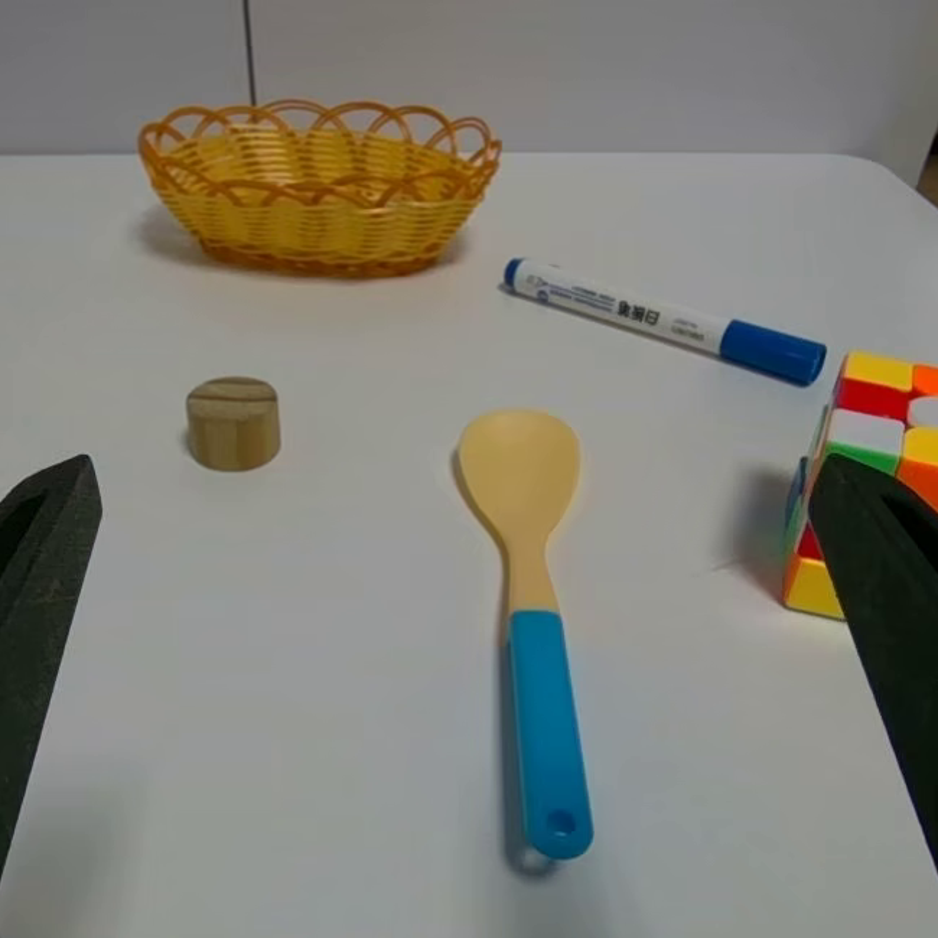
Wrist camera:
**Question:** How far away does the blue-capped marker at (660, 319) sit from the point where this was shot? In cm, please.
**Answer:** The blue-capped marker at (660, 319) sits about 39.6 cm away.

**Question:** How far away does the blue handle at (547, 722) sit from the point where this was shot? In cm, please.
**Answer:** The blue handle at (547, 722) sits about 22.3 cm away.

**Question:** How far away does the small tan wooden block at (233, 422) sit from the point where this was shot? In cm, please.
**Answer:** The small tan wooden block at (233, 422) sits about 31.9 cm away.

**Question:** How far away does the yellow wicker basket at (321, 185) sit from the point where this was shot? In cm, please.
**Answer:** The yellow wicker basket at (321, 185) sits about 48.1 cm away.

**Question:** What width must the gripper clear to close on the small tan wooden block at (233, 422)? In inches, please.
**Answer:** 1.2 in or so.

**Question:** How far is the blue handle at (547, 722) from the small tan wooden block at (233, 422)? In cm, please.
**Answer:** Roughly 15.4 cm in a straight line.

